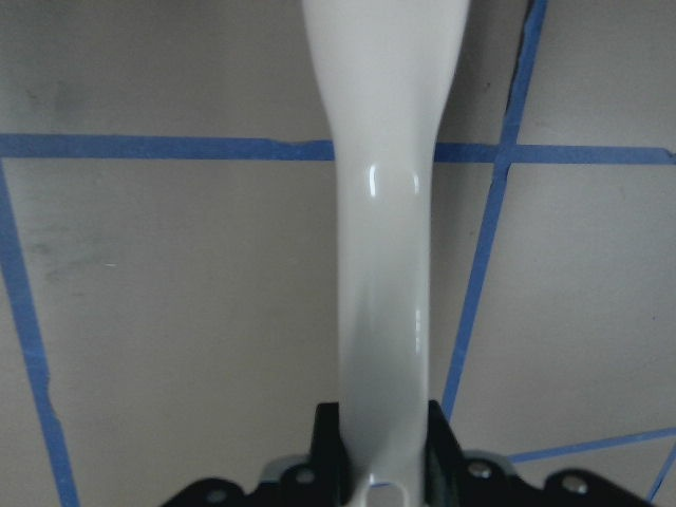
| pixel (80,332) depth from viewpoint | 24 cm |
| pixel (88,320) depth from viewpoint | 24 cm |
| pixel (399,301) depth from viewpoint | 12 cm |
